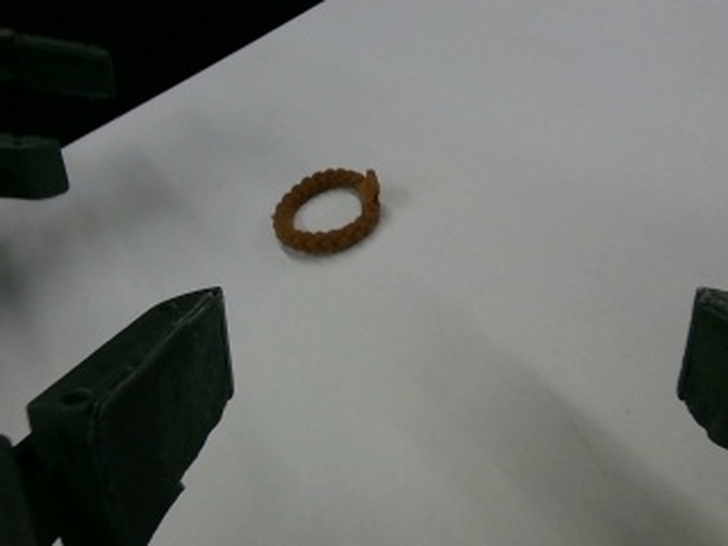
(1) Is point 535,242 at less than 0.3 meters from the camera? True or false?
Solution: True.
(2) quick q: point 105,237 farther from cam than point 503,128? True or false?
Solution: True.
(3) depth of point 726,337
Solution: About 0.075 meters.
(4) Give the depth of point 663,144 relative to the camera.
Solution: About 0.194 meters.
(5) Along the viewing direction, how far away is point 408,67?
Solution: About 0.302 meters.
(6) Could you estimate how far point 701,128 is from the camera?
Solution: About 0.192 meters.
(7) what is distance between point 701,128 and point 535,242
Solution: About 0.089 meters.
